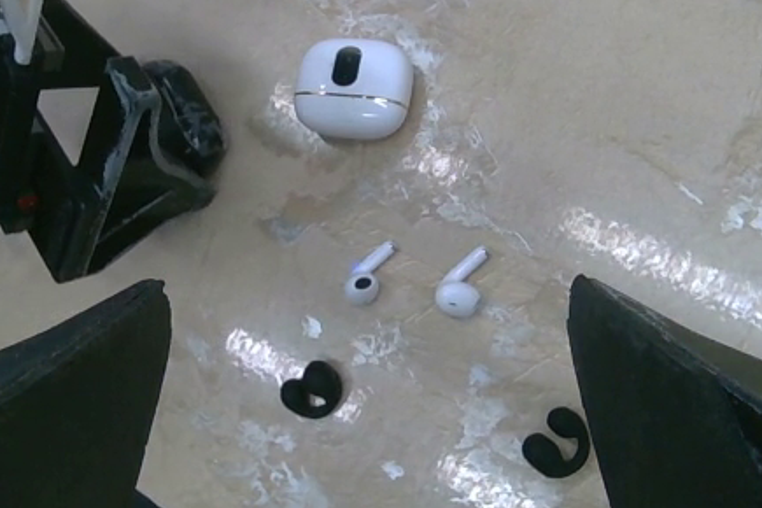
the black buds located at (x=310, y=393) distance from viewpoint: 303 mm
the black buds located at (x=310, y=393) grip opening: 27 mm
the white case real width: 53 mm
measured depth of the white buds located at (x=366, y=279): 295 mm
